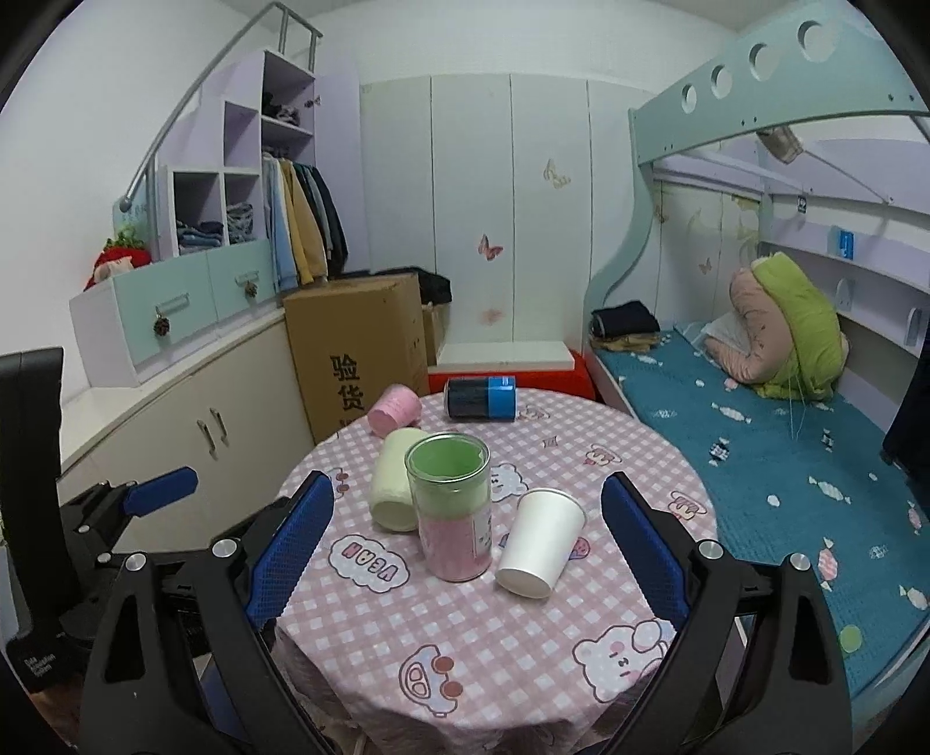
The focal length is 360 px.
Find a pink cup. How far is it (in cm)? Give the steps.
Pixel: (394, 409)
Endpoints: (377, 436), (413, 391)
Apparent size = √((413 - 377)² + (436 - 391)²) = 58 px
Physical size ≈ 9.1 cm
Distance from the camera = focal length · physical size / apparent size = 360 · 9.1 / 58 = 56.5 cm
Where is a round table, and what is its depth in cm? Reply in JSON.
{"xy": [523, 638], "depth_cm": 24.2}
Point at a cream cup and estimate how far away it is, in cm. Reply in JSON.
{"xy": [394, 488], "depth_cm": 34.8}
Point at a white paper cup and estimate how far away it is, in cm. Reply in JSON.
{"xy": [541, 543], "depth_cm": 28.0}
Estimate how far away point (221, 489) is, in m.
0.819
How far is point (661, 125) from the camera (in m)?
1.075
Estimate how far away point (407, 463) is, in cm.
27.8
